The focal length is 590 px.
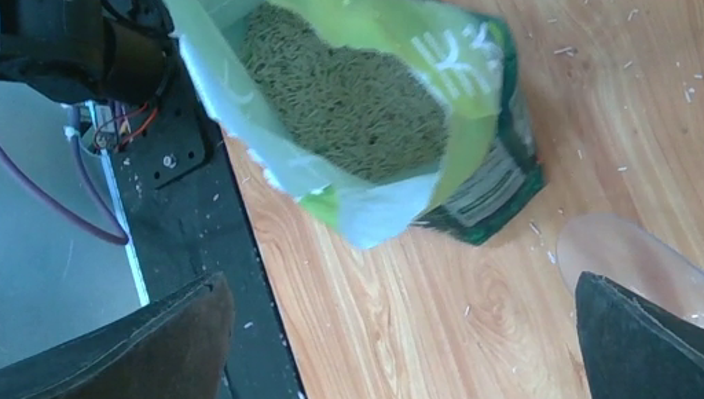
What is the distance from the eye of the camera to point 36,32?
404 millimetres

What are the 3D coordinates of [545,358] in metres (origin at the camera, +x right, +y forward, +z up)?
(0.126, 0.372, -0.104)

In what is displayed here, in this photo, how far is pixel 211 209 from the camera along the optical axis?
50.3 cm

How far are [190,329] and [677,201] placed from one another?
31.7 cm

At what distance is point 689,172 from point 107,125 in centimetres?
48.1

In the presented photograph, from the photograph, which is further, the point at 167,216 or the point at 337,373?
the point at 167,216

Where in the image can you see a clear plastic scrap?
(648, 270)

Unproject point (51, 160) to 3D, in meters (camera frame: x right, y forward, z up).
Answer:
(-0.287, 0.593, 0.037)

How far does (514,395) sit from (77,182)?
0.437 m

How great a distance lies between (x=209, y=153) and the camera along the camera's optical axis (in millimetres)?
504

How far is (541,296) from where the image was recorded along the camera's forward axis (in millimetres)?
376

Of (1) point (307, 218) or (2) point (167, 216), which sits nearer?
(1) point (307, 218)

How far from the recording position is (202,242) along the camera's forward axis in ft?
1.655

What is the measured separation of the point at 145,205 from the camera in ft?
1.749

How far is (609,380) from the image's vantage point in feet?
0.389

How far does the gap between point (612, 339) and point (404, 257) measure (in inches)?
12.03

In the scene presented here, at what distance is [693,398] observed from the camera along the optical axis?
83 millimetres

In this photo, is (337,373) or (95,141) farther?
(95,141)
